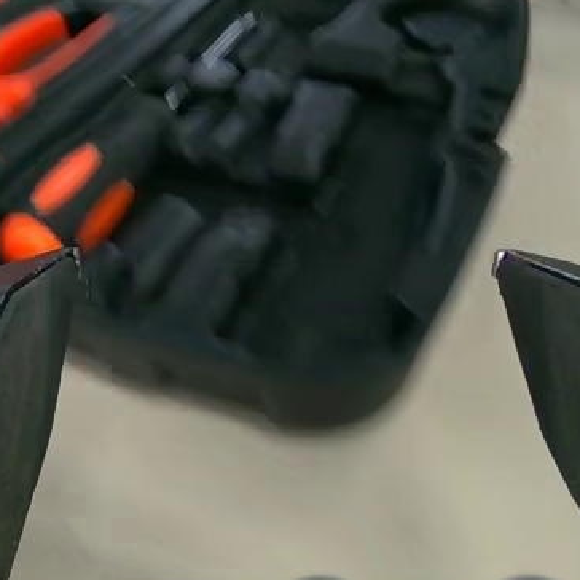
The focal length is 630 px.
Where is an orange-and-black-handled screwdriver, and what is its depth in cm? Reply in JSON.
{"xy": [85, 196], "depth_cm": 19.5}
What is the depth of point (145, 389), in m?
0.16
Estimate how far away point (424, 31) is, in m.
0.27
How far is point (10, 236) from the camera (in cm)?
18.5
